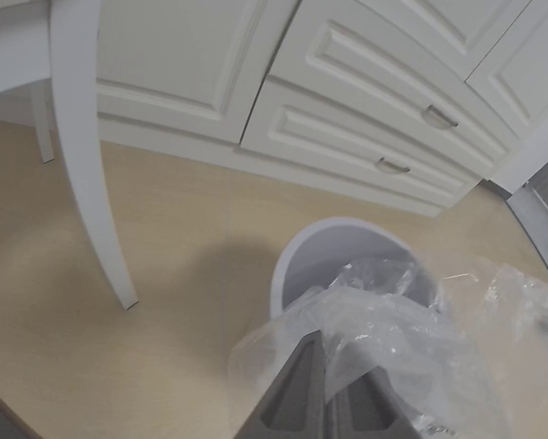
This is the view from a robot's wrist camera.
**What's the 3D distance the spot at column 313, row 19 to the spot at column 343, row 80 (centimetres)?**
12.6

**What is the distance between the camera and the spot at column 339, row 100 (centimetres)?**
44.2

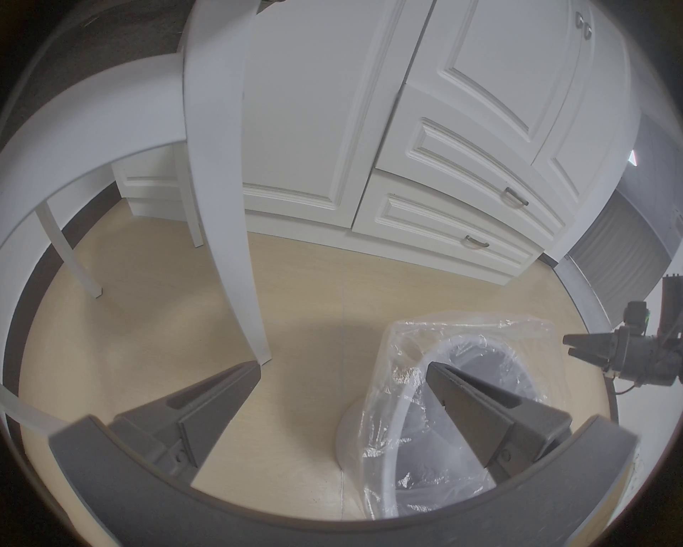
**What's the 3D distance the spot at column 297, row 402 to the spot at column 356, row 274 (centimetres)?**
34.6

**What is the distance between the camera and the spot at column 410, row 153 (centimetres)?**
32.9

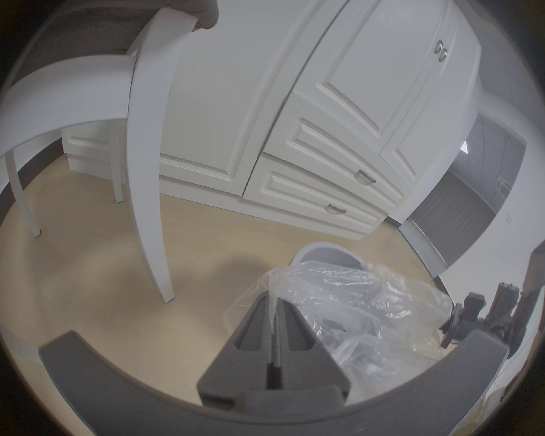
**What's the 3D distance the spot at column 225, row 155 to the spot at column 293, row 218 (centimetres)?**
37.3

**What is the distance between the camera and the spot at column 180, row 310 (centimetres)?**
25.6

